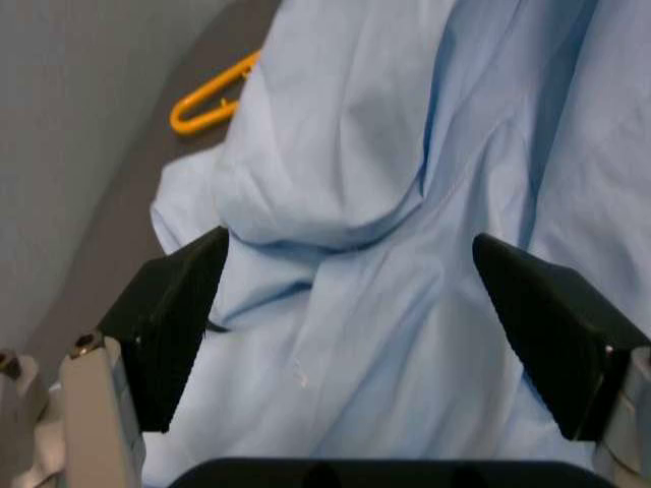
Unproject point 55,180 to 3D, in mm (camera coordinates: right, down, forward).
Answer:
(-288, -53, 353)

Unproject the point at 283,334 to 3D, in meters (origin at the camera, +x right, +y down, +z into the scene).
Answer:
(-0.025, 0.043, 0.215)

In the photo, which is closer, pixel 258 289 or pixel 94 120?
pixel 258 289

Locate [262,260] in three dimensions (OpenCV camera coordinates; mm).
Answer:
(-40, 7, 225)

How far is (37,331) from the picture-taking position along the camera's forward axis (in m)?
0.34

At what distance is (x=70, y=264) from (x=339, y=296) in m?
0.34

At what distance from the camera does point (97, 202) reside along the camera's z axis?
39.7cm

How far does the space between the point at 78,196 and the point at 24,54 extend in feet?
0.37

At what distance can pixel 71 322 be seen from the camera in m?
0.32

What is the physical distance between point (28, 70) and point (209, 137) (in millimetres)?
175

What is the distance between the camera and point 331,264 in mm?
217

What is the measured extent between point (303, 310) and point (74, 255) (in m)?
0.31

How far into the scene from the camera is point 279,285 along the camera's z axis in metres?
0.22

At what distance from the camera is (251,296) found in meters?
0.22

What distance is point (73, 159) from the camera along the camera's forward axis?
14.61 inches

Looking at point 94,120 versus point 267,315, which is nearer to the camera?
point 267,315

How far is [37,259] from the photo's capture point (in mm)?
341

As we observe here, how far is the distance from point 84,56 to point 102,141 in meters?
0.07

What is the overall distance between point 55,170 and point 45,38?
0.10 meters

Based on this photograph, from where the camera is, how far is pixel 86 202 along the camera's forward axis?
0.39m
